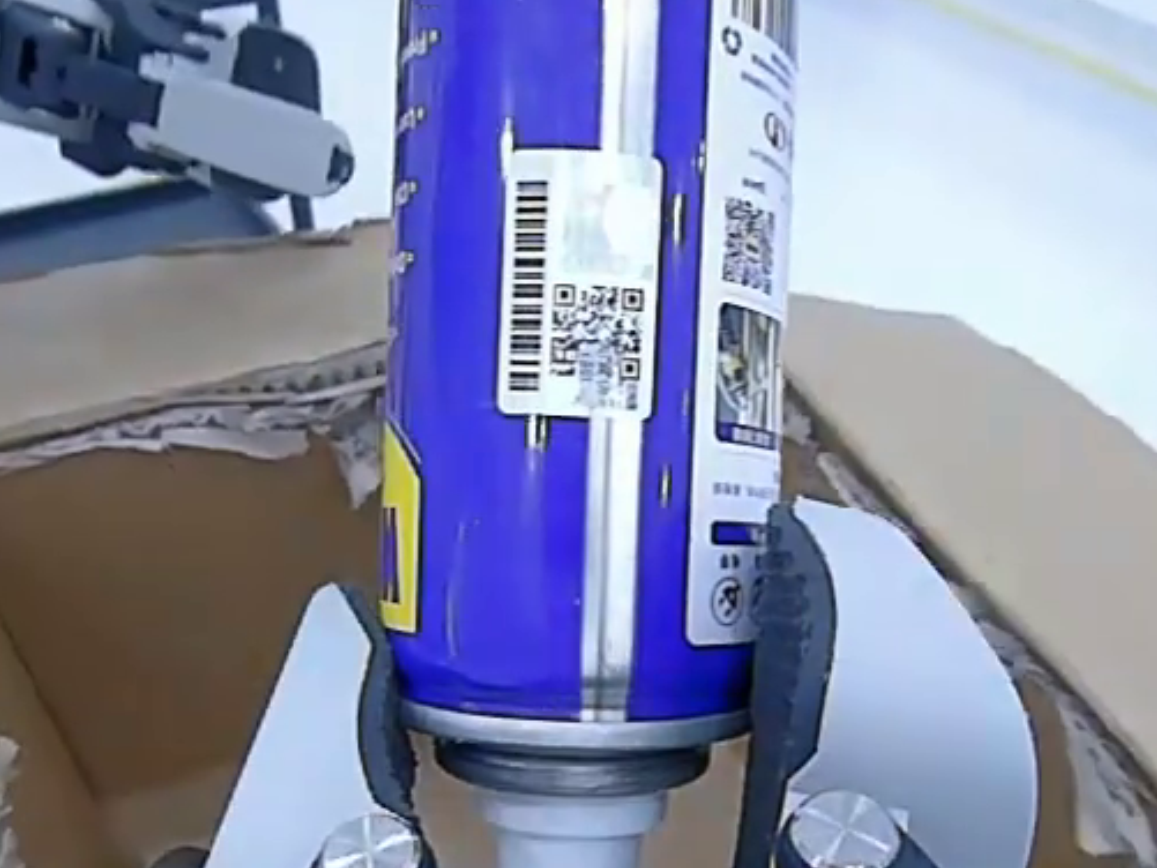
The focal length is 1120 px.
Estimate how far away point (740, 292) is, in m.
0.114
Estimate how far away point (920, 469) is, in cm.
29.8
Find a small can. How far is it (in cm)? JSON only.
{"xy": [594, 70], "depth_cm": 10.7}
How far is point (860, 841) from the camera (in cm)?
8.5
